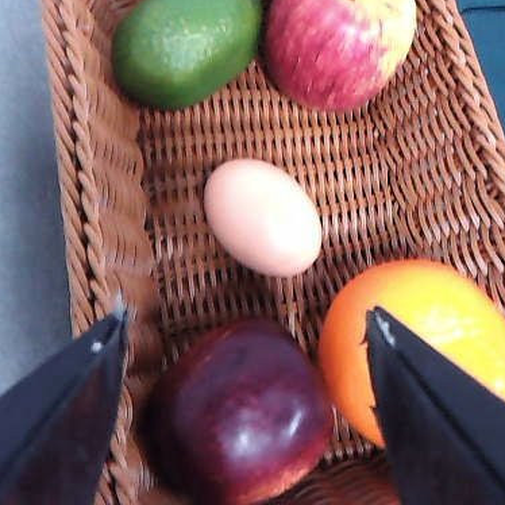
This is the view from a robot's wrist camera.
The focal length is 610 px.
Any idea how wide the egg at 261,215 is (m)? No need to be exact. 0.06 m
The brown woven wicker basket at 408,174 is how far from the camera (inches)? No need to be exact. 12 in
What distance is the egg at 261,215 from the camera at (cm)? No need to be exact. 26 cm
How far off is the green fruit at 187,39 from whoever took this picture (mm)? 270 mm
